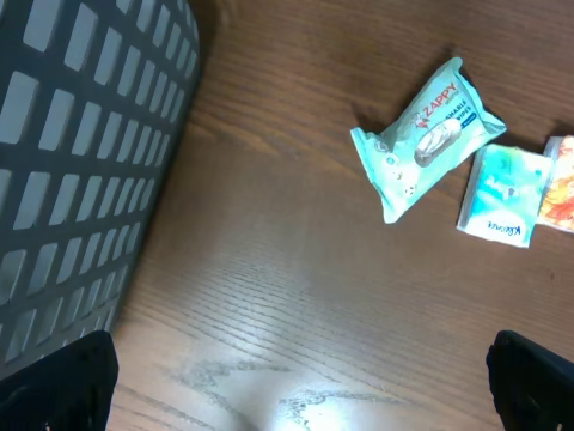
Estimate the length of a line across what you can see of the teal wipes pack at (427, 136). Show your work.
Real span ≈ 10.3 cm
Opposite edges: (369, 179), (480, 99)
Span in the image = sqrt((480 - 369)^2 + (179 - 99)^2) = 137 px
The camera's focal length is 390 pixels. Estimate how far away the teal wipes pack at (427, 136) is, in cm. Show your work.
Distance from the camera = focal length * real span / span in the image = 390 * 10.3 / 137 = 29.3 cm
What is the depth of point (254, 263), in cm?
35.0
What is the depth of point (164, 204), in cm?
35.4
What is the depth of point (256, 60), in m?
0.343
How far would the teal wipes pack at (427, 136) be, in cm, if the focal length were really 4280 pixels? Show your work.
Distance from the camera = focal length * real span / span in the image = 4280 * 10.3 / 137 = 321.8 cm
